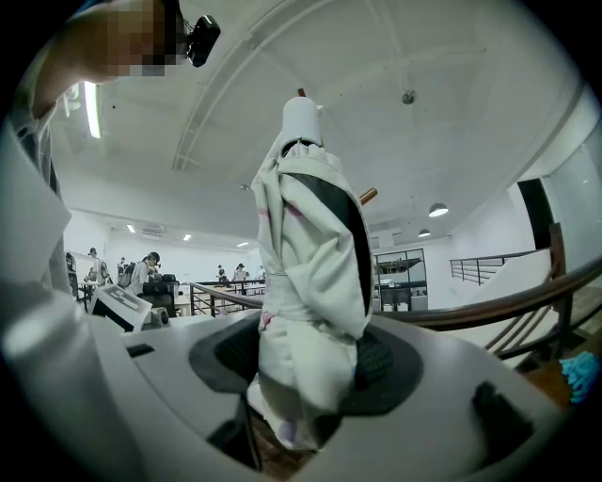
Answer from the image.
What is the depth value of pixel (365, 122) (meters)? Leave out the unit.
2.078
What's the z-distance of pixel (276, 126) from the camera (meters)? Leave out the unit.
2.170
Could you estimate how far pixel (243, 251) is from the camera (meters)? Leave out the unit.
5.762
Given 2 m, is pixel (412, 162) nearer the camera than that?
no
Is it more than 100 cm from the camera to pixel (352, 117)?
yes
